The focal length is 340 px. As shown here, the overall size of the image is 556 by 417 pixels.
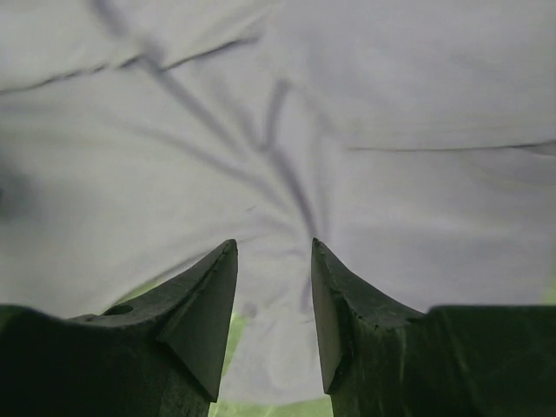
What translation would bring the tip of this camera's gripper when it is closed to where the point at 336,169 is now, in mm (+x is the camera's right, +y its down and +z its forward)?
(46, -48, 123)

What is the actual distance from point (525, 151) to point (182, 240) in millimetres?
284

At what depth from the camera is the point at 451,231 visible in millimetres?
256

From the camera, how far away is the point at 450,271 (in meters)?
0.26

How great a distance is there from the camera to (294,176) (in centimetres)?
28.2

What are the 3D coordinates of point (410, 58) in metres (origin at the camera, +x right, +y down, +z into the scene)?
(0.091, -0.107, 0.246)

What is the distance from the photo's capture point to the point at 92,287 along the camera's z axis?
14.21 inches

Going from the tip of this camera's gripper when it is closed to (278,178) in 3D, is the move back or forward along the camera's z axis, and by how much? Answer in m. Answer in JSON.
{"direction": "forward", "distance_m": 0.137}

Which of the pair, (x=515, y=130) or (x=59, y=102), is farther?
(x=59, y=102)

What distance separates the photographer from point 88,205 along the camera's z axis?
13.57 inches

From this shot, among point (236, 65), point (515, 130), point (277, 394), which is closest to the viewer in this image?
point (515, 130)

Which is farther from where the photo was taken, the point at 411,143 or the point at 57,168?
the point at 57,168

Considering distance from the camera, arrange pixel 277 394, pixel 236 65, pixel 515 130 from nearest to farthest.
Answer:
pixel 515 130, pixel 236 65, pixel 277 394

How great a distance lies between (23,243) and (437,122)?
1.437 ft

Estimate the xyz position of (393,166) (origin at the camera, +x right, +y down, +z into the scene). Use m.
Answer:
(0.082, -0.031, 0.260)

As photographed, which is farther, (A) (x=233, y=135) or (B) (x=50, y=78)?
(B) (x=50, y=78)

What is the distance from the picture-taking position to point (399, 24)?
0.802ft

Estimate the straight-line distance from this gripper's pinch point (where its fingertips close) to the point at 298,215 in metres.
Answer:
0.14

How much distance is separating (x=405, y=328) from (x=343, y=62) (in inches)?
9.92

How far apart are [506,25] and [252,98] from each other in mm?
186

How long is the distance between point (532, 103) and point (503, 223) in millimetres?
84

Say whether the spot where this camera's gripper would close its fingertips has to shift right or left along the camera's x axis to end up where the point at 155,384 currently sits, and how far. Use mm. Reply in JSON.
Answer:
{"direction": "left", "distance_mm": 19}

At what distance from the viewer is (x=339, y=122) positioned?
10.48 inches

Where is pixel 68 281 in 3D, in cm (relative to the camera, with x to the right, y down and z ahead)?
(-23.6, 8.1, 36.9)

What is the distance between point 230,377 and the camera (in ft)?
1.08

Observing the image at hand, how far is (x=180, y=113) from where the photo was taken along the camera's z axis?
0.30 m
